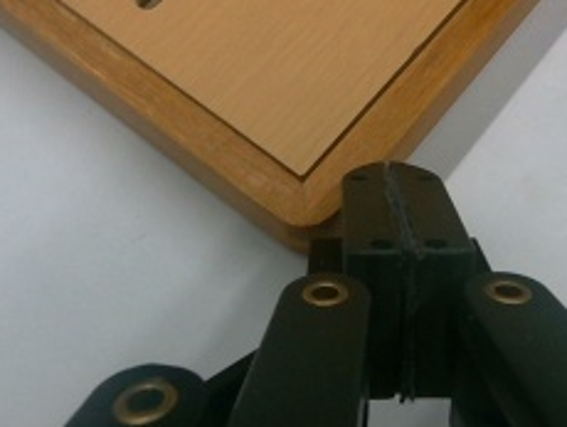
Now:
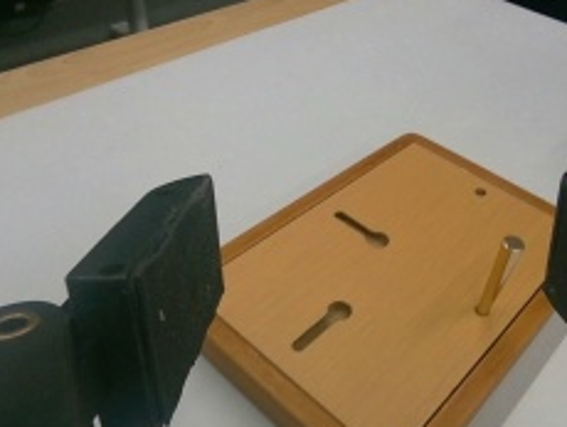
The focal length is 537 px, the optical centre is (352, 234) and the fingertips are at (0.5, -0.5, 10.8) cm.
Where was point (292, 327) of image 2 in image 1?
out of view
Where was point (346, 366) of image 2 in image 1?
[231, 25]
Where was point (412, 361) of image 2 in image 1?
[345, 9]
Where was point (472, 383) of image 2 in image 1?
[450, 37]
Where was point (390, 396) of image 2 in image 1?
[305, 68]
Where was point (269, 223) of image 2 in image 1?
out of view
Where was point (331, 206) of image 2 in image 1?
out of view
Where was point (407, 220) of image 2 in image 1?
out of view
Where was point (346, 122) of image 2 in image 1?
out of view
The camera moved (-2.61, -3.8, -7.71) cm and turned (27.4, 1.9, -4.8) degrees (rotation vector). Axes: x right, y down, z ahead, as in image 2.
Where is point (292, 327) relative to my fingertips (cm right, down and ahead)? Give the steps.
Match in image 1: out of view, so can't triangulate
Depth by eye ≈ 20.8 cm
Right of the camera = (x − centre x) × depth ÷ focal length = (292 − 352) × 20.8 ÷ 537 = -2.3 cm
Down from the camera = (y − centre y) × depth ÷ focal length = (327 − 234) × 20.8 ÷ 537 = 3.6 cm
From the fingertips = (right, down, depth) − fingertips = (-2.3, 3.6, 20.8) − (0.5, -0.5, 10.8) = (-2.8, 4.1, 10.0) cm
Between the fingers? no
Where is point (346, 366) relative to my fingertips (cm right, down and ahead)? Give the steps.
Match in image 1: (231, 25)
Lens distortion: small
With the camera's turn undone = (231, 25) rotated by (-27.4, -1.9, 4.8) degrees = (227, 281)
Disparity in x = 227 − 346 = -119 px
Pixels from centre = 227 − 352 = -125 px
Depth = (focal length × move right − pixels from centre × move ahead) ÷ disparity = (537 × (-2.61) − (-125) × (-7.71)) ÷ (-119) = (-1401.57 − 963.75) ÷ (-119) = -2365.32 ÷ (-119) = 19.9 cm
Right of the camera = (x − centre x) × depth ÷ focal length = (346 − 352) × 19.9 ÷ 537 = -0.2 cm
Down from the camera = (y − centre y) × depth ÷ focal length = (366 − 234) × 19.9 ÷ 537 = 4.9 cm
From the fingertips = (right, down, depth) − fingertips = (-0.2, 4.9, 19.9) − (0.5, -0.5, 10.8) = (-0.7, 5.4, 9.1) cm
Between the fingers? no
